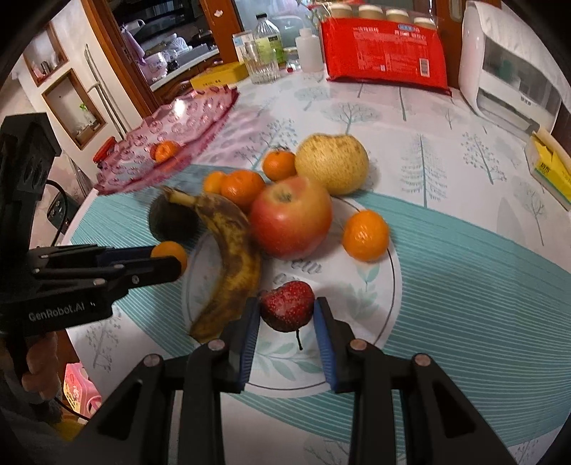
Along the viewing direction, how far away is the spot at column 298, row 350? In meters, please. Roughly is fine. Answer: 0.15
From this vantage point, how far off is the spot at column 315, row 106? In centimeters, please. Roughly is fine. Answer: 34
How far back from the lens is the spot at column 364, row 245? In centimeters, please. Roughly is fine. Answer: 16
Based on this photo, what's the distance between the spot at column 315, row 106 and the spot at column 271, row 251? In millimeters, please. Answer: 298
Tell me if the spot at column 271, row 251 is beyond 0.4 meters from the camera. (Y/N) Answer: N
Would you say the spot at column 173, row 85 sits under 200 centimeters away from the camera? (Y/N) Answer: Y
